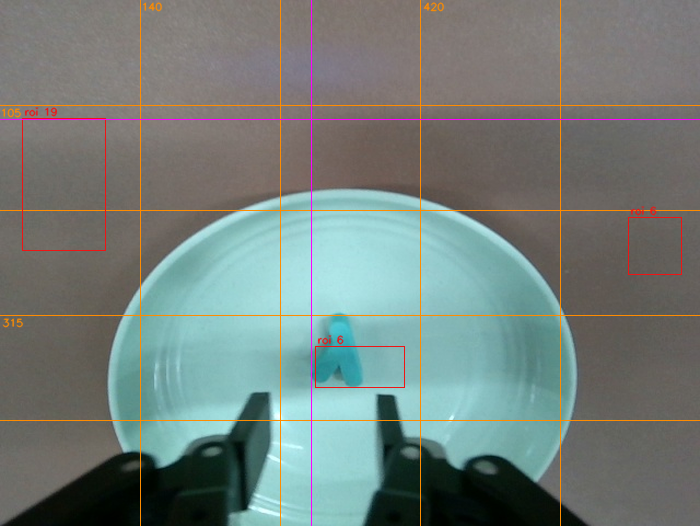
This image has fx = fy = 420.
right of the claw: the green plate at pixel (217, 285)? nope
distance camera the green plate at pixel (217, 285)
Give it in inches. roughly 6.9 inches
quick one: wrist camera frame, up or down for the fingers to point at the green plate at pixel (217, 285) up
